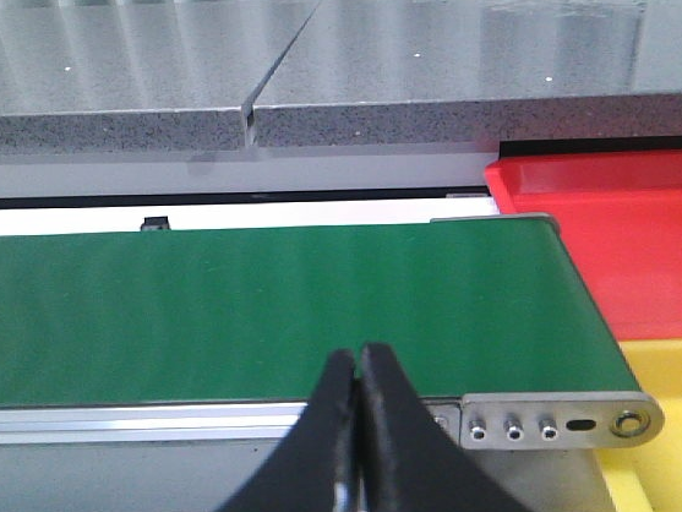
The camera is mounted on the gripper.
**Question:** Estimate the camera's range to the red tray located at (627, 230). Give it in cm. No need to be exact.
**Answer:** approximately 49 centimeters

**Question:** Compute the depth of the spot at pixel (26, 159) in camera coordinates. Give it in cm. No need to be exact.
**Answer:** approximately 56 centimeters

**Question:** Of the spot at pixel (565, 364) and the spot at pixel (181, 139), which sits deeper in the scene?
**Answer:** the spot at pixel (181, 139)

**Question:** Quick check: how far is the spot at pixel (26, 159) from the red tray located at (627, 230) (cm)? No need to be exact.
**Answer:** approximately 53 centimeters

**Question:** Of the two, the spot at pixel (609, 470) and the spot at pixel (365, 361), which one is farther back?
**Answer:** the spot at pixel (609, 470)

**Question:** I want to know how far the spot at pixel (551, 85) is from the camera. Give it in cm. No need to be exact.
**Answer:** approximately 52 centimeters

**Question:** What's the depth of the spot at pixel (247, 392) in this frame (cm)? No need to be exact.
**Answer:** approximately 26 centimeters

